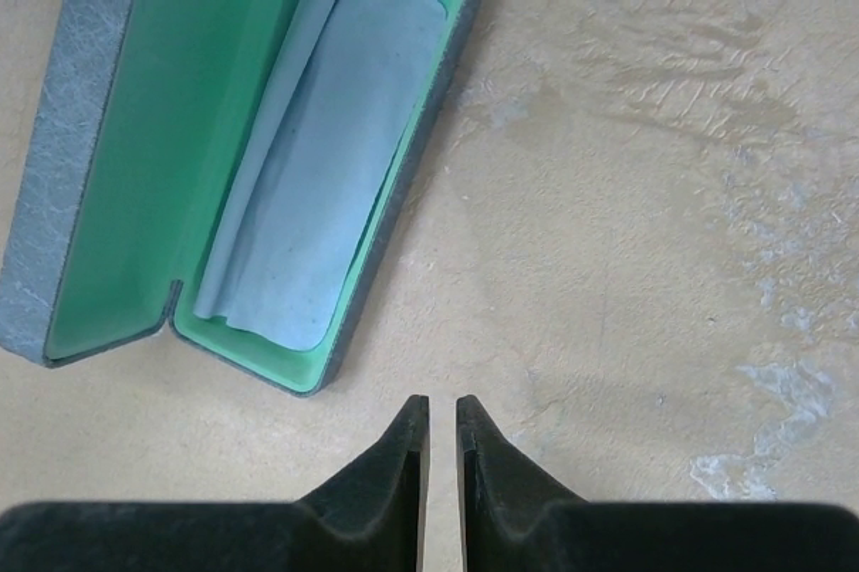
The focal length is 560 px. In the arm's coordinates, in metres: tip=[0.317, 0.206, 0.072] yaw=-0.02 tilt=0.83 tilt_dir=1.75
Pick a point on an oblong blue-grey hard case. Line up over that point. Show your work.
Oblong blue-grey hard case: pixel (61, 199)
Going straight down, the gripper lands at: (477, 377)
Offset right in the picture ≈ -0.091 m
Offset up in the picture ≈ 0.055 m
Picture right, in the arm's axes = (cos(yaw), sin(yaw)) = (cos(-0.02), sin(-0.02)) = (1.000, -0.020)
Picture up, in the arm's axes = (-sin(yaw), cos(yaw)) = (0.020, 1.000)
Move = offset right × picture right + offset up × picture up = -0.091 × (1.000, -0.020) + 0.055 × (0.020, 1.000) = (-0.090, 0.057) m
Target = tip + move = (0.317, 0.206) + (-0.090, 0.057) = (0.227, 0.263) m
Distance to move = √((-0.090)² + 0.057²) = 0.107 m
Already lined up (within 0.02 m)? 0.107 ≥ 0.02, so no
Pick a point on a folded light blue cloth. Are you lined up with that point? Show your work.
Folded light blue cloth: pixel (317, 185)
Going straight down, the gripper lands at: (477, 377)
Offset right in the picture ≈ -0.055 m
Offset up in the picture ≈ 0.071 m
Picture right, in the arm's axes = (cos(yaw), sin(yaw)) = (cos(-0.02), sin(-0.02)) = (1.000, -0.020)
Picture up, in the arm's axes = (-sin(yaw), cos(yaw)) = (0.020, 1.000)
Move = offset right × picture right + offset up × picture up = -0.055 × (1.000, -0.020) + 0.071 × (0.020, 1.000) = (-0.054, 0.072) m
Target = tip + move = (0.317, 0.206) + (-0.054, 0.072) = (0.263, 0.278) m
Distance to move = √((-0.054)² + 0.072²) = 0.090 m
Lined up (within 0.02 m)? 0.090 ≥ 0.02, so no
